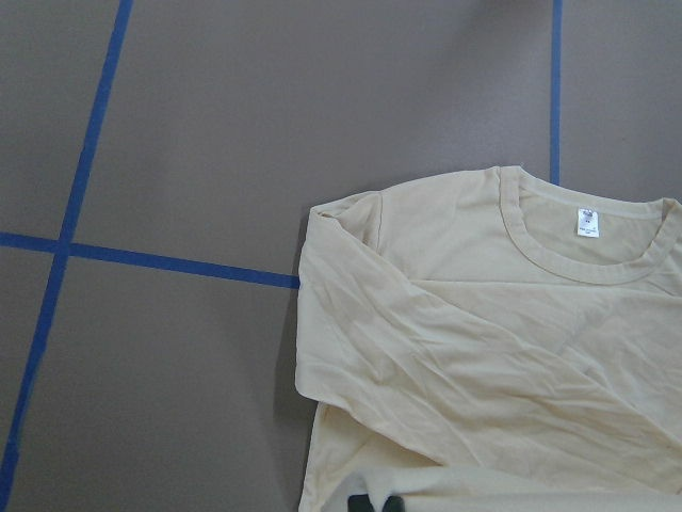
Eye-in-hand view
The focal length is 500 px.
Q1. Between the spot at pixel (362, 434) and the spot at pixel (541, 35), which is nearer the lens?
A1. The spot at pixel (362, 434)

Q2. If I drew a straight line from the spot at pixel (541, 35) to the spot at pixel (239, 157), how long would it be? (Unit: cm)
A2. 31.9 cm

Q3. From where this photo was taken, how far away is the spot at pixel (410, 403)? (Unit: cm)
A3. 38.2 cm

